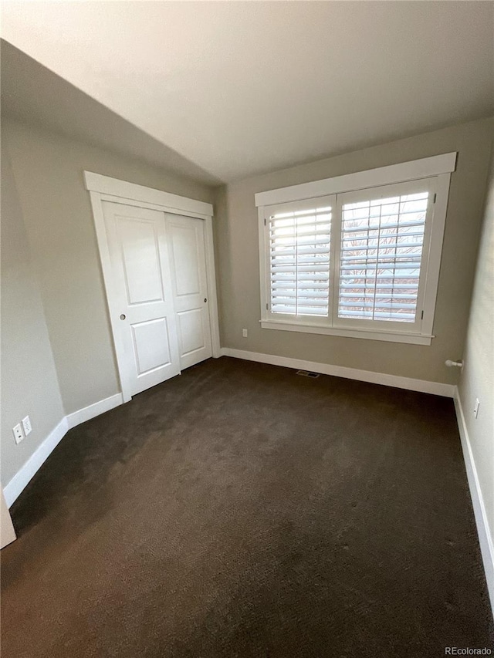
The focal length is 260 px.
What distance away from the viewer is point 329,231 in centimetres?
288

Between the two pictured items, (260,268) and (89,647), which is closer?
(89,647)

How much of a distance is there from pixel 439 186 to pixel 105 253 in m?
3.11

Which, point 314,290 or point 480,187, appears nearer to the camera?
point 480,187

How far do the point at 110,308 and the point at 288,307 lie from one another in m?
2.05

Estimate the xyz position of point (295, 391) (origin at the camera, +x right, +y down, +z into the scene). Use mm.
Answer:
(526, 681, 2832)

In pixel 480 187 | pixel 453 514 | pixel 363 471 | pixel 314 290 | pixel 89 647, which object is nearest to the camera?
pixel 89 647

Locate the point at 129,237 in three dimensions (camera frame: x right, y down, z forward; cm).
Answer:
(-121, -94, 268)

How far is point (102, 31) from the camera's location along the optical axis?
1.26 metres

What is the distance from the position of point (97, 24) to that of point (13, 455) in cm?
240

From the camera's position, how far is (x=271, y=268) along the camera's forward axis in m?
3.38

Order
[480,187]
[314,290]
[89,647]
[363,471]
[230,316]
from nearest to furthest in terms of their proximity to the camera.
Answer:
1. [89,647]
2. [363,471]
3. [480,187]
4. [314,290]
5. [230,316]

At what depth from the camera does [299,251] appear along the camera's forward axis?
312 cm

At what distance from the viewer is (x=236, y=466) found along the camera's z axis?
180 centimetres

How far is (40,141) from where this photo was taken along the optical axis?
79.1 inches

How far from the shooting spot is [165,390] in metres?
3.00

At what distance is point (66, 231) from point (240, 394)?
87.3 inches

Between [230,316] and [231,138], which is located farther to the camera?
[230,316]

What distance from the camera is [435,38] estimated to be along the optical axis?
1354mm

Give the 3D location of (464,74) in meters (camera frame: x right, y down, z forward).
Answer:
(1.34, -1.57, 1.61)

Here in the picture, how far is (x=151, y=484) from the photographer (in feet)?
5.54

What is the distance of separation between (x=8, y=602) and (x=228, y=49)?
2.80 meters

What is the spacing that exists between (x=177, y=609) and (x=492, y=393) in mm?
1773
